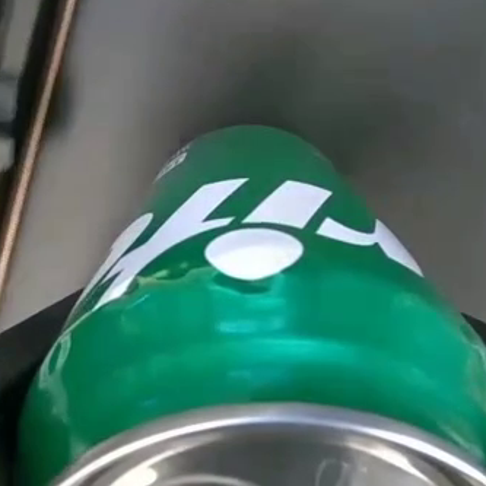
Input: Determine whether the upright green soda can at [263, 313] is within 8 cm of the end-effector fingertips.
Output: yes
